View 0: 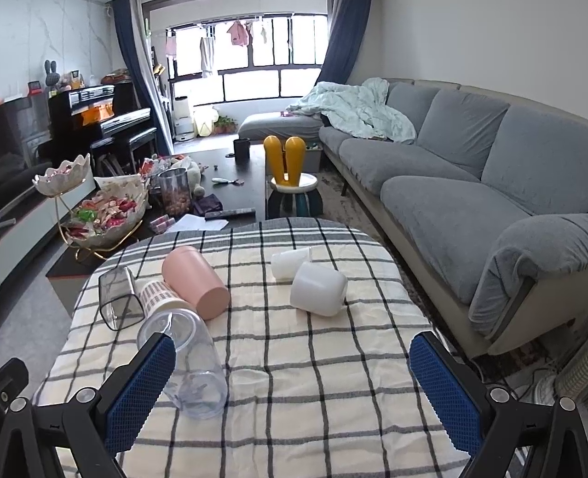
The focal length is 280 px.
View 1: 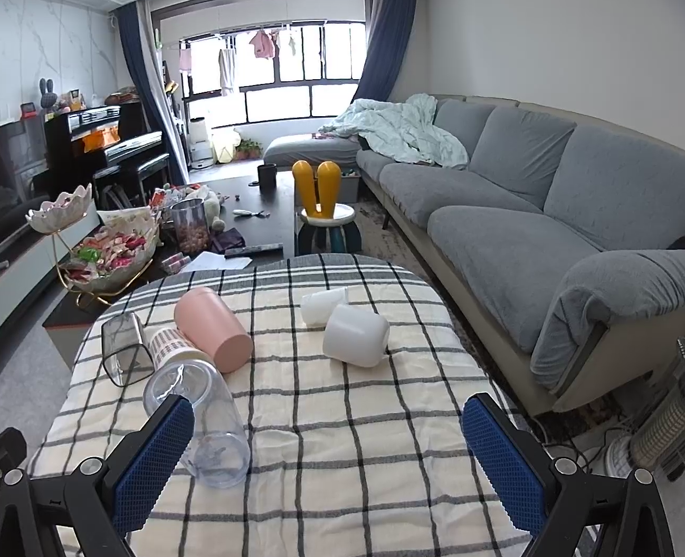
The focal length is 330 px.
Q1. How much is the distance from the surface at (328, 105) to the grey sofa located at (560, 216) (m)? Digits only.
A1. 4.059

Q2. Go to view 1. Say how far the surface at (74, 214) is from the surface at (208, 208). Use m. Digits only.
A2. 0.474

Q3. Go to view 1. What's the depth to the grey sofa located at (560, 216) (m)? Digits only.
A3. 1.114

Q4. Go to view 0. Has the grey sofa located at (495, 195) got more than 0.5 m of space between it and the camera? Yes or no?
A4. Yes

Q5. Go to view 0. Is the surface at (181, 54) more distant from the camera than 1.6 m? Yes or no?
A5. Yes

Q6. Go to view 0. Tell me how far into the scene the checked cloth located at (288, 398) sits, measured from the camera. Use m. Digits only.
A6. 0.279

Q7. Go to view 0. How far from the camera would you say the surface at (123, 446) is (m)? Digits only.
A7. 0.054

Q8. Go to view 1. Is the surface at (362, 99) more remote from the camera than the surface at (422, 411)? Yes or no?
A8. Yes

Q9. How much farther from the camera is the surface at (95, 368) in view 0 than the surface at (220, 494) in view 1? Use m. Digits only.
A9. 0.055

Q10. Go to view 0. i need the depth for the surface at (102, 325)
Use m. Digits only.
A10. 0.358

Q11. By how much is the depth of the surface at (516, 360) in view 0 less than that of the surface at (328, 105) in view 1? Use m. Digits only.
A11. 3.573

